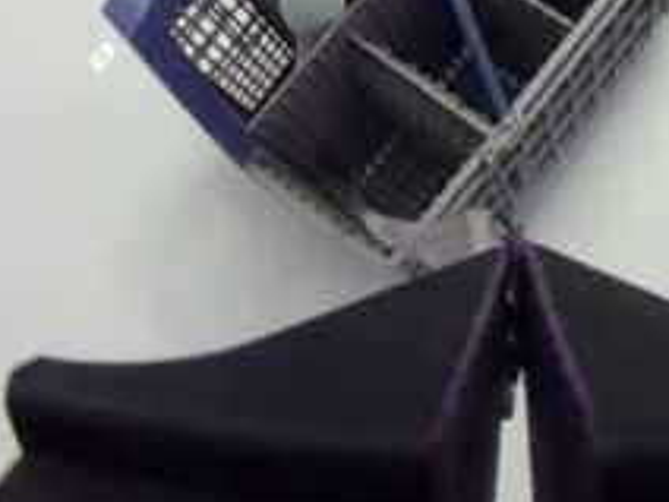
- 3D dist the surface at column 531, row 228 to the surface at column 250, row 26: 166 mm
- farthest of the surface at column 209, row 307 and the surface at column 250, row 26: the surface at column 209, row 307
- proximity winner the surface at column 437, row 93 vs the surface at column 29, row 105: the surface at column 437, row 93
